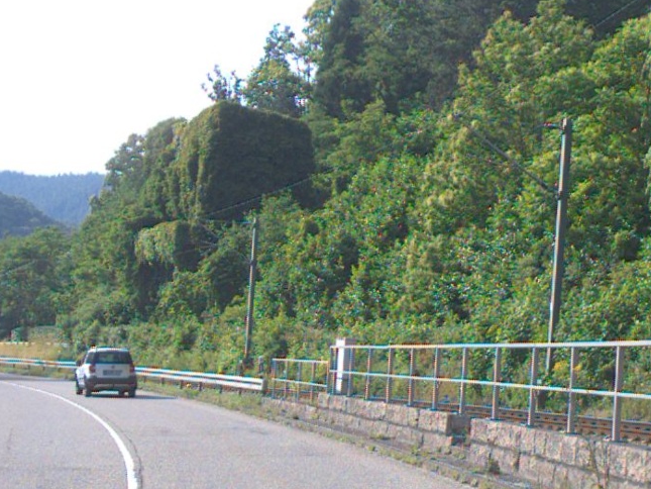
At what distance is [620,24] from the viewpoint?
183ft

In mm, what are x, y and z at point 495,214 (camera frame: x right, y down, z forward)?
(6322, -1066, 60873)

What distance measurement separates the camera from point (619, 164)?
52.2 metres

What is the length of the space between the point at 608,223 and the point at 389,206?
20378mm

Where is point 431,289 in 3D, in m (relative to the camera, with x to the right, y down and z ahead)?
(4.14, 1.68, 63.73)

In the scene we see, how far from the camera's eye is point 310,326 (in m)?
71.7

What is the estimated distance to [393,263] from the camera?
69568 millimetres

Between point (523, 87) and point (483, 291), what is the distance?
9293mm

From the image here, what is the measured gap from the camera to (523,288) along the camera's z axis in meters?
50.4

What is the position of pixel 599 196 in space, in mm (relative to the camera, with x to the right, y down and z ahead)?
(9137, -1508, 54291)

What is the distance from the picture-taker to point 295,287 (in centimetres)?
7705

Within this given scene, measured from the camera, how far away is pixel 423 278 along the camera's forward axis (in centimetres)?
6514

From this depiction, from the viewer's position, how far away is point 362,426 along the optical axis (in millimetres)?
32837

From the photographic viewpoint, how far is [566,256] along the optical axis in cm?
5369
